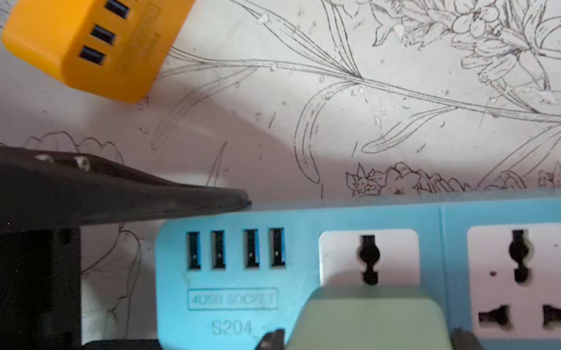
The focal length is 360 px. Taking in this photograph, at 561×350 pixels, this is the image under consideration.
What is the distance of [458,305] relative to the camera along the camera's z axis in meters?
0.10

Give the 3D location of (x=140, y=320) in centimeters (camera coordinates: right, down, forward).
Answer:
(-6.4, 6.5, 20.6)

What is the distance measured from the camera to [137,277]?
20.7cm

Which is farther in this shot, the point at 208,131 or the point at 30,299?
the point at 208,131

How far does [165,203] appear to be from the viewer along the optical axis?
0.14 metres

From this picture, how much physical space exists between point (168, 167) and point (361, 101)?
103 millimetres

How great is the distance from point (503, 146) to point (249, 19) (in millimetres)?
138

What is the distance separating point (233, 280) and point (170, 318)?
2.7 centimetres

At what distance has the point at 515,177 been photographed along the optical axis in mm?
142

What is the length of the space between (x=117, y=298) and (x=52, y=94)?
110mm

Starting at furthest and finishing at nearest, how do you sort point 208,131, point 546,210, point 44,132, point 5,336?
point 44,132, point 208,131, point 5,336, point 546,210

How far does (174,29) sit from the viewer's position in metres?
0.20

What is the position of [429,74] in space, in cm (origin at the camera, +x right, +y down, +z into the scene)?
(6.9, -4.4, 15.7)

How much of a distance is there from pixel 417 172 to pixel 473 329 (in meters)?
0.07

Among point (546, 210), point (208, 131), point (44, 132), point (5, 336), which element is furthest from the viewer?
point (44, 132)

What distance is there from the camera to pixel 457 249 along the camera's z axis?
104 mm

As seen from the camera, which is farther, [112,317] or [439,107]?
[112,317]

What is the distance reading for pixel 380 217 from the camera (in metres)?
0.11

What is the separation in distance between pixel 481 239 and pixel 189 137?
149 mm

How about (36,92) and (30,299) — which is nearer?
(30,299)

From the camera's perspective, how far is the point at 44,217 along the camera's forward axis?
129mm

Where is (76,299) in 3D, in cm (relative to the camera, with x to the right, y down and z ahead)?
(-7.7, 4.6, 17.3)

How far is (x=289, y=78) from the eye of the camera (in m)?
0.18
